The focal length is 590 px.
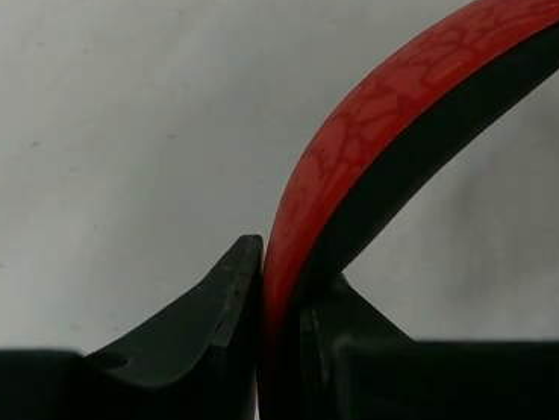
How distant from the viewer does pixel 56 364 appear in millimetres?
36

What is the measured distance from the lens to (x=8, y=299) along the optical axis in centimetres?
27.4

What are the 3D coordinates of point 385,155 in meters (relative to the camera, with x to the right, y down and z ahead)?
(0.017, -0.009, 0.095)

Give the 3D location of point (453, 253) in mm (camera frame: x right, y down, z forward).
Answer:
(76, 19, 257)

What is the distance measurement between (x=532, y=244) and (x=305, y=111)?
0.115 meters

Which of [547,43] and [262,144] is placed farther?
[262,144]

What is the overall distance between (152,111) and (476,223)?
0.144 metres

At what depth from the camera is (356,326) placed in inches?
3.45

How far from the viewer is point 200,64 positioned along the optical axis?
234 mm

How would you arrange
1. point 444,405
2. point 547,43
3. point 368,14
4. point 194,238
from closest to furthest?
1. point 444,405
2. point 547,43
3. point 368,14
4. point 194,238

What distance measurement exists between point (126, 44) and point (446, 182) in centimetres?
14.2

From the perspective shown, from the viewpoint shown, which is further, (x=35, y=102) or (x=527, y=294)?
(x=527, y=294)

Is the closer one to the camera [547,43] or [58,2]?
[547,43]

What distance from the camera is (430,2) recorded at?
222mm

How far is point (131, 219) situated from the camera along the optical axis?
0.846 ft

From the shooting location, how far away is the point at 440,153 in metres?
0.097

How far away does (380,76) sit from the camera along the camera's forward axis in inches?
4.12

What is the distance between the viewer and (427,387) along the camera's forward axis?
0.107 feet

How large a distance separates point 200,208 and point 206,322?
166 mm

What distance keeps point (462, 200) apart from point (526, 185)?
1.08 inches

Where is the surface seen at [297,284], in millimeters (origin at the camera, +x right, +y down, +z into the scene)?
(3, 13, 103)

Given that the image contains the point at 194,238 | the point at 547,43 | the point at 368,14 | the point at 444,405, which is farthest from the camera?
the point at 194,238
